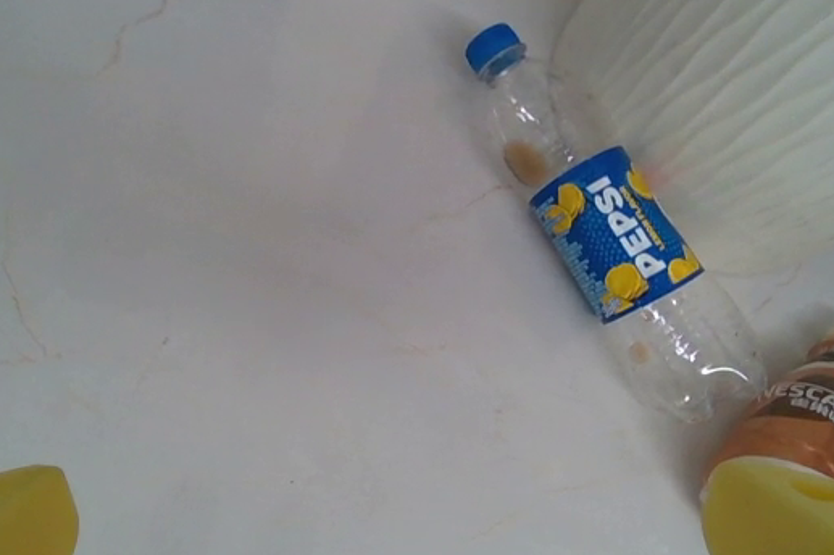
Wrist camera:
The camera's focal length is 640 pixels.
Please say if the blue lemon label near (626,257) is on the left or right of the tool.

Should be right.

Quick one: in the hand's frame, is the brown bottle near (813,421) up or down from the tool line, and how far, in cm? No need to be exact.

In gripper coordinates, the vertical correction needed to align with the brown bottle near (813,421) is 13 centimetres down.

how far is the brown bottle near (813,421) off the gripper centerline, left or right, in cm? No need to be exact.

Should be 21 centimetres to the right.

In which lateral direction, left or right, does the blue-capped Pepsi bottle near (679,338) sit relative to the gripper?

I'd say right.

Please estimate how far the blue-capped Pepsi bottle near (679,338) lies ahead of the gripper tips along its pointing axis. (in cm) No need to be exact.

The blue-capped Pepsi bottle near (679,338): 19 centimetres.

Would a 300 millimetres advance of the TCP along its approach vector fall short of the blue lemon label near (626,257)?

no

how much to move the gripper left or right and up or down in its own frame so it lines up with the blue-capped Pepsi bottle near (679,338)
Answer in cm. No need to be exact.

Shift 14 centimetres to the right and 9 centimetres down.

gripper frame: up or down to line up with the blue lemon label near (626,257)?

For pointing at the blue lemon label near (626,257), the required vertical shift in the end effector's frame is down.

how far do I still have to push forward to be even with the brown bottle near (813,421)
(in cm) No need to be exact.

17 centimetres in the pointing direction.

